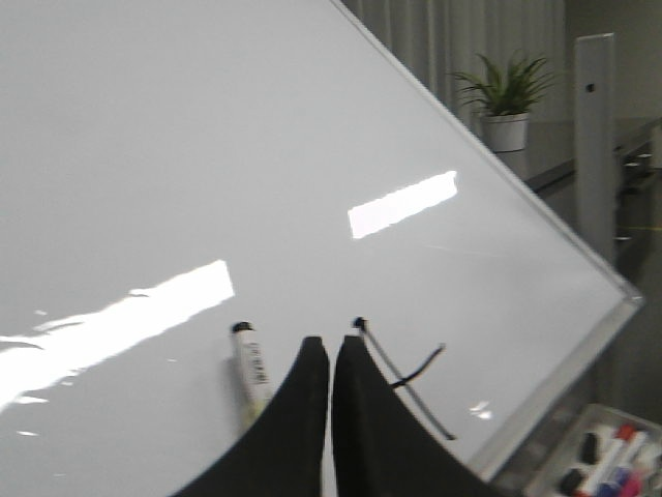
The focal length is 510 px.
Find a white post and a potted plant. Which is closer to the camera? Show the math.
White post: pixel (595, 136), depth ≈ 57.3 cm
Potted plant: pixel (506, 104), depth ≈ 187.1 cm
Depths: 57.3 < 187.1
Answer: white post
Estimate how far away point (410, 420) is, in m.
0.080
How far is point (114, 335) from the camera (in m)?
0.297
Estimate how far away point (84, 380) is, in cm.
27.6
